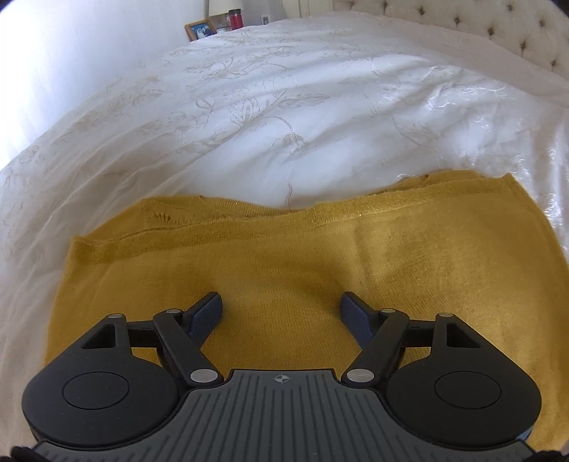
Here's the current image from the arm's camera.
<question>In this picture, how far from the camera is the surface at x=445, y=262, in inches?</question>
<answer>about 6.0 in</answer>
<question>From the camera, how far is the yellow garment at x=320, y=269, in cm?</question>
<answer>about 16.1 cm</answer>
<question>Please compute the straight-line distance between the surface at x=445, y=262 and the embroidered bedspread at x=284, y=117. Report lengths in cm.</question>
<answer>about 21.7 cm</answer>
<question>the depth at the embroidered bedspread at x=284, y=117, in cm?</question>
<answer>about 27.0 cm</answer>
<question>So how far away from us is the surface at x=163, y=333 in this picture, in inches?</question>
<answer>about 3.1 in</answer>
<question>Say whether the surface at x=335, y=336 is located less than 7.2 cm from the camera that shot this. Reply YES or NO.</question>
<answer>NO</answer>
